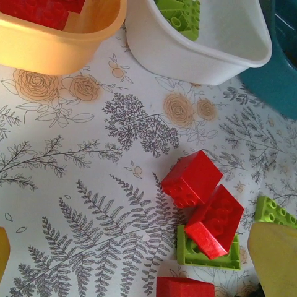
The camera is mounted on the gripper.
1. How wide is the red lego at pixel (192, 178) where the fingers would close on it (cm)? Digits only.
4.6
2. What's the distance to the red lego at pixel (192, 178) from the camera position (cm)? Digits only.
20.3
